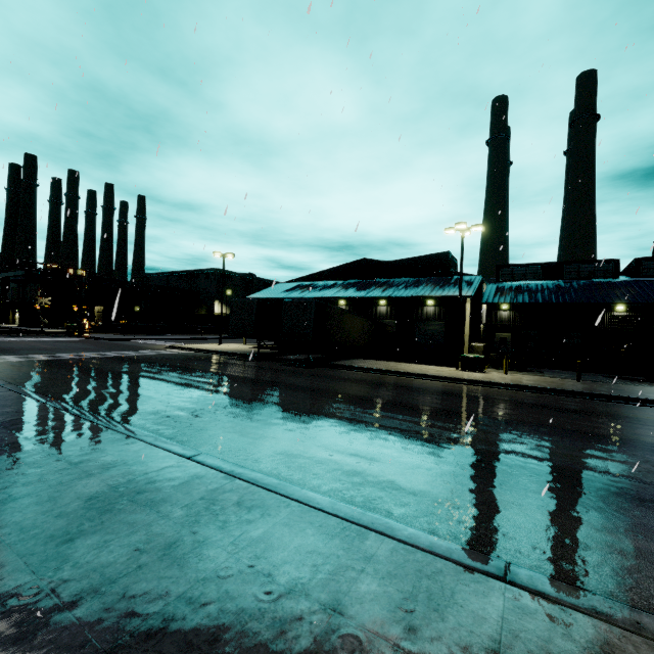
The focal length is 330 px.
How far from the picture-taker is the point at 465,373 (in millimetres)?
20531

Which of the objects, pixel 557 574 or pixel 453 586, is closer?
pixel 453 586

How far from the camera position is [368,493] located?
18.0 ft

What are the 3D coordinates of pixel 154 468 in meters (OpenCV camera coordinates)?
(-2.87, 2.36, 5.45)

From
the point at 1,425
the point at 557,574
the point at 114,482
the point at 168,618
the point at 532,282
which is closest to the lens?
the point at 168,618

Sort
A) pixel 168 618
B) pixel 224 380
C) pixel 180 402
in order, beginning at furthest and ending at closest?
pixel 224 380
pixel 180 402
pixel 168 618

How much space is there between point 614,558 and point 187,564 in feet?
16.9

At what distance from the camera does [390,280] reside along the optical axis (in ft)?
112

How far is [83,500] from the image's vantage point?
174 inches

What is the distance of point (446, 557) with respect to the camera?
359 centimetres

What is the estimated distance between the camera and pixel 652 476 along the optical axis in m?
6.70

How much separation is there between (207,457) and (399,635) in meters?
4.27

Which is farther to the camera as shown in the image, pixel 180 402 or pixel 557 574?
pixel 180 402

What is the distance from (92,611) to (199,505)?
5.53 feet

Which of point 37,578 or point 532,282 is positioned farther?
point 532,282

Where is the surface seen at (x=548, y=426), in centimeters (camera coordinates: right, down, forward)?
(684, 308, 1012)

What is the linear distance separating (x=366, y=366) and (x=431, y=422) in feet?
39.4

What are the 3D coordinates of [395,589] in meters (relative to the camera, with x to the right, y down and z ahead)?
(0.66, 2.52, 3.14)

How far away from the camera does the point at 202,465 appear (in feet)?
18.5

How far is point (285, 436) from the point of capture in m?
8.08

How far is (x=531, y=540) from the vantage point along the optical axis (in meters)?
4.43

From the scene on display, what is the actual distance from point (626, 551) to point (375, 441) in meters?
4.63

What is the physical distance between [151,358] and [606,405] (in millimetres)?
26048
